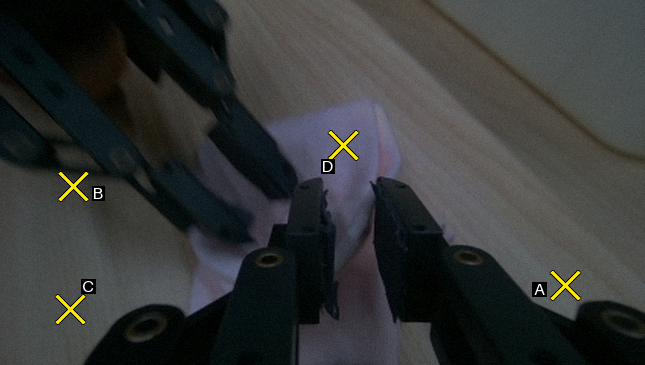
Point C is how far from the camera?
128 mm

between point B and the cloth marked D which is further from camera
Point B

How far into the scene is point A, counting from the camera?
130 mm

